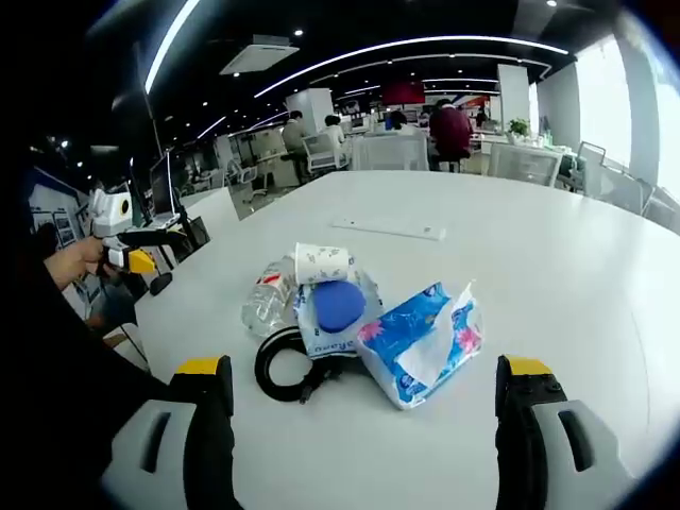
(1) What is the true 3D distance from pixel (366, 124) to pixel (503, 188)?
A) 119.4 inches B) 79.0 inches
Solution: A)
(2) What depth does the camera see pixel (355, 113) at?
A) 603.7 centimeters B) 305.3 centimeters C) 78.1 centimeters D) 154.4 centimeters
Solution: B)
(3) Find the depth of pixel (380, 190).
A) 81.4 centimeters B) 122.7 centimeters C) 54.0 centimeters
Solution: A)
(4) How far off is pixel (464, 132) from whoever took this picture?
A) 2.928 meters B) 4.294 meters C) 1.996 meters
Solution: C)
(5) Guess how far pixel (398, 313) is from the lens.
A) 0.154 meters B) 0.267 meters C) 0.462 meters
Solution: B)
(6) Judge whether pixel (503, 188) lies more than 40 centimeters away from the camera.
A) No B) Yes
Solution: B)
